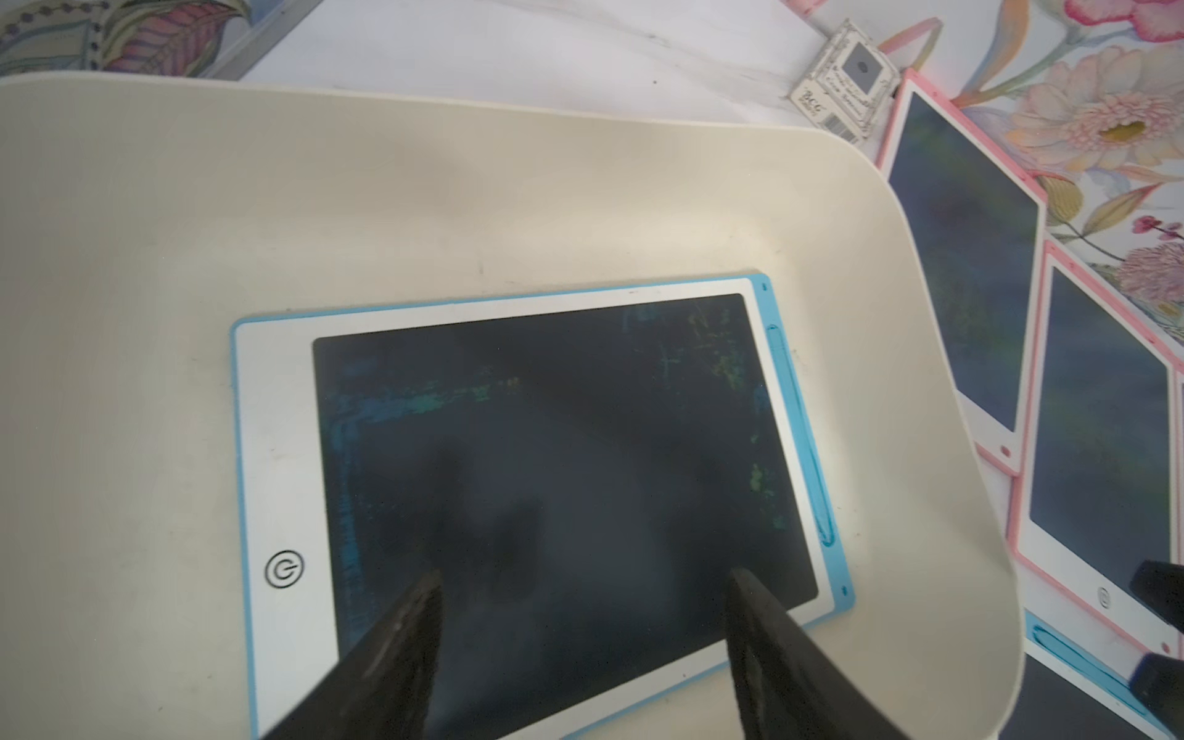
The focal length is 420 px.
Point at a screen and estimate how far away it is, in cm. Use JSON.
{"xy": [558, 449], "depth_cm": 19.6}
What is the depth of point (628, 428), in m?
0.209
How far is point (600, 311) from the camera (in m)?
0.214
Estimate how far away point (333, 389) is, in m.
0.170
